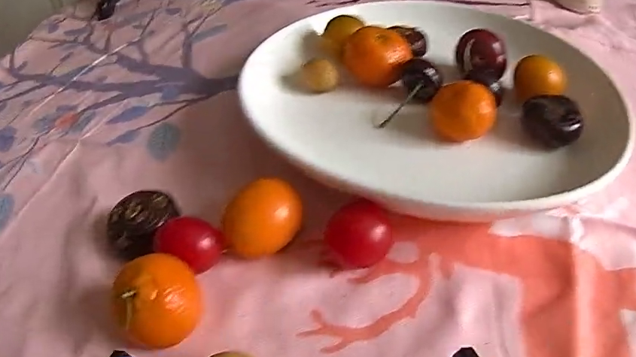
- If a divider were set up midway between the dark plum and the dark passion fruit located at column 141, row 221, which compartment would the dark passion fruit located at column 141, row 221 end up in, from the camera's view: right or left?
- left
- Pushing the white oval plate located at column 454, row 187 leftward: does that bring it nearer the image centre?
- yes
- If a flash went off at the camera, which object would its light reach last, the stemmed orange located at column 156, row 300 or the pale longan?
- the pale longan
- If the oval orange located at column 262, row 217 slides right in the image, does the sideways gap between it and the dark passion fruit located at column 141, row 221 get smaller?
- no
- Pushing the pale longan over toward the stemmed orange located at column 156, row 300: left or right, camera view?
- left
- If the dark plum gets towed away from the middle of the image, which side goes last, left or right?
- left
